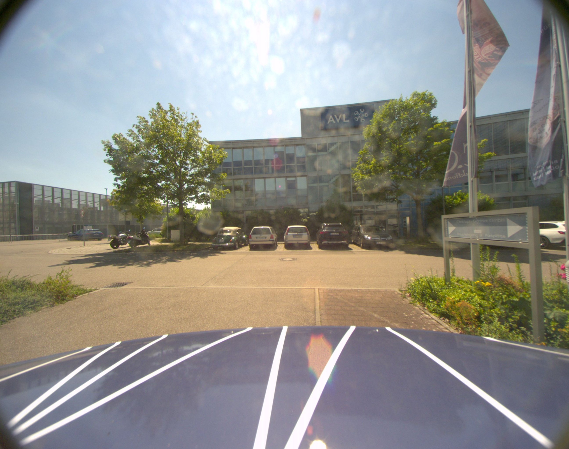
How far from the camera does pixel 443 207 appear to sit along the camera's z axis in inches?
680

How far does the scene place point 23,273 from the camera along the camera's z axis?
7702 millimetres

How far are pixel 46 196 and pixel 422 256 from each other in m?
52.5

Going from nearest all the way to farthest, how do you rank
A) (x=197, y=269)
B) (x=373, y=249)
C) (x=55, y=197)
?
(x=197, y=269) < (x=373, y=249) < (x=55, y=197)

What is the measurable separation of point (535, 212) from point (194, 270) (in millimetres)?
28790

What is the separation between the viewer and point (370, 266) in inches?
317

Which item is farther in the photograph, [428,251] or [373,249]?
[373,249]

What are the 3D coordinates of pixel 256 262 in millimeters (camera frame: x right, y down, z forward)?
(-1367, 1649, 9327)

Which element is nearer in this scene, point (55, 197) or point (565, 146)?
point (565, 146)

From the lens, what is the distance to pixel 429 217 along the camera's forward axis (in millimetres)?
18383

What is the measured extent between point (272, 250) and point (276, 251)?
39 cm

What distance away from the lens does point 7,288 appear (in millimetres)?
4319

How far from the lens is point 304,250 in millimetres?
12858

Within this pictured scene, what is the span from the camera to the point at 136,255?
1173cm

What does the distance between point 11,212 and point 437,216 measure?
184 ft

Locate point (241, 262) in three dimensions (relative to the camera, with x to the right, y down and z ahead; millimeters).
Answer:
(-2037, 1673, 9231)

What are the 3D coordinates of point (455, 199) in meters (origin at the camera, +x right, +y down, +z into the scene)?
(14.53, -2.36, 17.12)

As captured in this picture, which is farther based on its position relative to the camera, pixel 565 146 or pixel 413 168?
pixel 565 146

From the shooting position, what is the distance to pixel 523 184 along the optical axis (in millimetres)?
18784

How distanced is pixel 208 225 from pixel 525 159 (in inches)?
1189

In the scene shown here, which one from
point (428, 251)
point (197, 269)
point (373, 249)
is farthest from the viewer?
point (373, 249)

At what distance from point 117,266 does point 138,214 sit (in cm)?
1693

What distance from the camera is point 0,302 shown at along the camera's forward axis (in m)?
3.87
